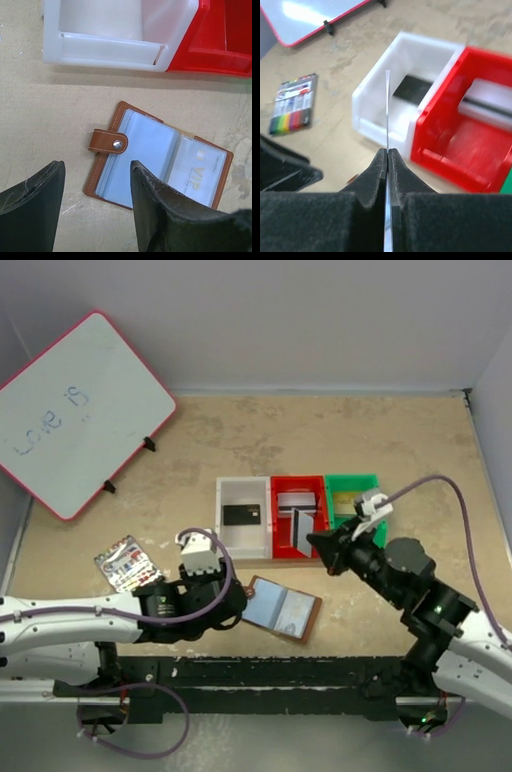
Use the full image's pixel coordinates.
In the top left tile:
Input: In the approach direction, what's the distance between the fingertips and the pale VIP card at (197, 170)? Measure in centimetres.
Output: ~5cm.
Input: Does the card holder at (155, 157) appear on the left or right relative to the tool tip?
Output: Right.
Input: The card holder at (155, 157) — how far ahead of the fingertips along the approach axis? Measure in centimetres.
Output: ~6cm.
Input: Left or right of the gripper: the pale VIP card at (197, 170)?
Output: Right.
